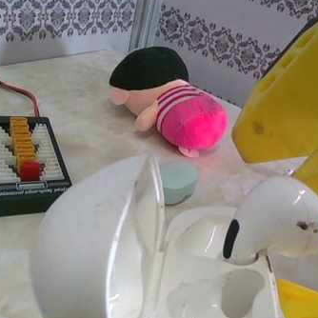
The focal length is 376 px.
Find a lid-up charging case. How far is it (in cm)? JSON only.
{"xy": [98, 262], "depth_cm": 5.1}
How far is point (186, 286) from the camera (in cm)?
6.4
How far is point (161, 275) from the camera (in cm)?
6.7
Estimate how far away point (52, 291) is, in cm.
5.2
